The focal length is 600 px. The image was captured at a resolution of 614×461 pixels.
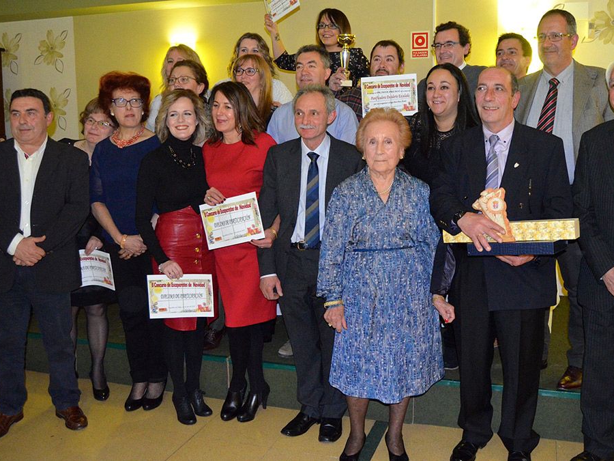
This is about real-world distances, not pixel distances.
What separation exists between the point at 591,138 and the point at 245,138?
1.80 metres

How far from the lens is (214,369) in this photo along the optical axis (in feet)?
12.8

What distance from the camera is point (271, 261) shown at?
331 cm

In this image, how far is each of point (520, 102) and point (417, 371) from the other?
1.81 metres

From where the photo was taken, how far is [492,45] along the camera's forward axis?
554 centimetres

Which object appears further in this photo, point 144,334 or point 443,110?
point 144,334

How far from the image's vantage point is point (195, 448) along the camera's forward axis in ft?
10.9

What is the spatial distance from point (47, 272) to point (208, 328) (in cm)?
113

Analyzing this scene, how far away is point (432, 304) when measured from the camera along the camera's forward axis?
286 centimetres

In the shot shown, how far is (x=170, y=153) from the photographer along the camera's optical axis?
133 inches

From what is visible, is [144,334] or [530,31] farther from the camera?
[530,31]

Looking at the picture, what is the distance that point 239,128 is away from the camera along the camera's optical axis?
11.1 feet

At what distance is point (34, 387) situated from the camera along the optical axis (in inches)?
168

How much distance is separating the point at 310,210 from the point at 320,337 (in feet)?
2.33

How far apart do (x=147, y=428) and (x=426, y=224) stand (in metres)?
2.04

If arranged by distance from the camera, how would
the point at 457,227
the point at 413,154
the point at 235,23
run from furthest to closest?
the point at 235,23, the point at 413,154, the point at 457,227

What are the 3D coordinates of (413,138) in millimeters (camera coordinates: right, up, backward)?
(588, 507, -3281)

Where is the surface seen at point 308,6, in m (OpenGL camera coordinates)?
(0.02, 2.33, -6.29)

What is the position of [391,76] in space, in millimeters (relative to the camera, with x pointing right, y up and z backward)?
(494, 899, -3501)

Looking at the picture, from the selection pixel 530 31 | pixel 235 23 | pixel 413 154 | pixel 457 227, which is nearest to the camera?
pixel 457 227

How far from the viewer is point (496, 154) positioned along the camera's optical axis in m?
2.76

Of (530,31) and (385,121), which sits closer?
(385,121)

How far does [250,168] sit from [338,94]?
44.5 inches
